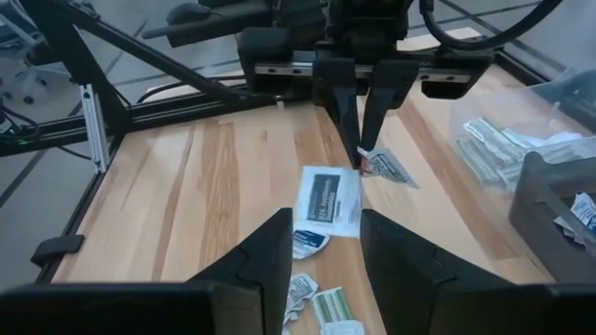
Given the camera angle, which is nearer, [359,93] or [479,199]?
[359,93]

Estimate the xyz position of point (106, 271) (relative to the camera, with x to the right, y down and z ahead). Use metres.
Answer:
(-0.231, 0.124, 0.361)

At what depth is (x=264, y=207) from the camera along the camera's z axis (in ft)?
1.31

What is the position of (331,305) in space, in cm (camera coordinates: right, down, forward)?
(3.3, 13.4, 29.4)

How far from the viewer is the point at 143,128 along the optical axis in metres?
0.58

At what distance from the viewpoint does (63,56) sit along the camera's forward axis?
0.47 m

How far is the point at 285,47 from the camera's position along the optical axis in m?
0.22

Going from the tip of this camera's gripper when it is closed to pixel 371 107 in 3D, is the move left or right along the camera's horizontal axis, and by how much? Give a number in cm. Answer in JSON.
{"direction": "right", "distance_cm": 4.2}

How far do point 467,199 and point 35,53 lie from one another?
392.0 centimetres

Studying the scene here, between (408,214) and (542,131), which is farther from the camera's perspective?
(542,131)

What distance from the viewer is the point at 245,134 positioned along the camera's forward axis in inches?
20.59

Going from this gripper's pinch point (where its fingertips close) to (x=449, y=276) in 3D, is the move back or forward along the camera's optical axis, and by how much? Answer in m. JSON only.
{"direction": "back", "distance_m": 0.049}

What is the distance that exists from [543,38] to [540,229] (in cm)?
286.9

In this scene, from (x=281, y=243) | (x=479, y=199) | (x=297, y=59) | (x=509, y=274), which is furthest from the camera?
(x=479, y=199)

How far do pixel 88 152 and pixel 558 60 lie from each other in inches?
109.70

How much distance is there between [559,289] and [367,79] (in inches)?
8.23

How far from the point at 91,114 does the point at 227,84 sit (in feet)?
0.84

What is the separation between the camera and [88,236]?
0.41 meters

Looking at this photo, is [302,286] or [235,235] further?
[235,235]

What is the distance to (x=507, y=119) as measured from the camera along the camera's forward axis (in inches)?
17.63

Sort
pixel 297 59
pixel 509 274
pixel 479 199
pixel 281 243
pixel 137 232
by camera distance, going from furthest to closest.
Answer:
pixel 137 232, pixel 479 199, pixel 509 274, pixel 297 59, pixel 281 243

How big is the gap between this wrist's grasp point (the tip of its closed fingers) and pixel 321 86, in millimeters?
142

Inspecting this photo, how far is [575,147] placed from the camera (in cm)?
30.8

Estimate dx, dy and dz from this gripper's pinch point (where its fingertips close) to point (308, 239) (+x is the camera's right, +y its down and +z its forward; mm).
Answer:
(2, 64, 240)

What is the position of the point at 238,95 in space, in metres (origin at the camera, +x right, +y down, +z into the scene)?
(-0.110, -0.136, 0.563)

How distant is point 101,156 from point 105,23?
0.21 meters

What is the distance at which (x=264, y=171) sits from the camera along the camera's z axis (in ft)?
1.47
